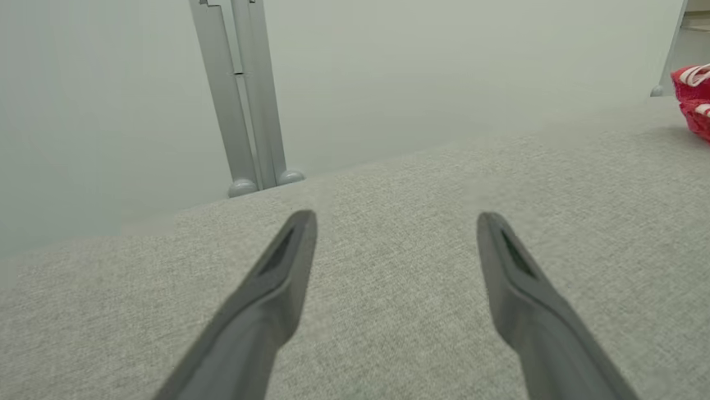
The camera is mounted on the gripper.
how far away is the surface at <210, 386> from the camera in this shot
(in cm) Roughly is fine. Tell me briefly. The camera is 6 cm from the surface at <210, 386>.
Guess how far the surface at <51, 399> is from the lens. (in cm) Roughly is fine. Tell me briefly. Depth: 14 cm.
Q: distance between the surface at <261, 124> and the surface at <210, 386>? (in cm) Roughly is fine. Tell me briefly. Roughly 52 cm in a straight line.
For this image, determine the depth of the surface at <666, 287>. (in cm) Roughly is fine. Tell me briefly. Its depth is about 17 cm.
By what amount is the surface at <261, 124> deeper than the surface at <367, 260>? (in cm) Roughly is fine. Tell me briefly. That's about 36 cm.
Measure how far the surface at <51, 399> and the surface at <666, 287> are from each other. (in cm) Roughly is fine. Tell me briefly. That's roughly 25 cm.
Compute the depth of the surface at <1, 167> in camera coordinates. (in cm) Roughly is fine. Tell me briefly. 46 cm.
Is the surface at <86, 226> more distant from the camera than 40 cm? (Y/N) Y.
